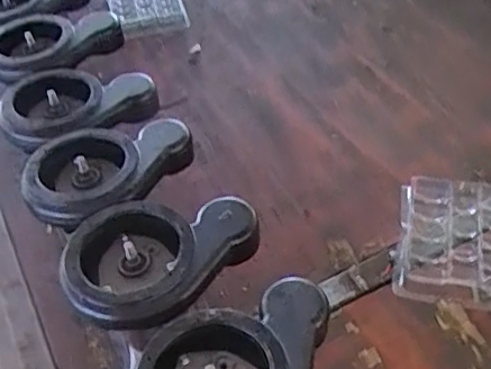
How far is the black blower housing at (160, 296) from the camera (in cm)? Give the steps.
Opposite edges: (60, 258), (258, 247)
Physical size ≈ 17.1 cm
Size in the image = √((258 - 60)² + (258 - 247)²) = 198 px
Focal length ≈ 640 px
Distance = focal length × physical size / size in the image = 640 × 17.1 / 198 = 55.3 cm
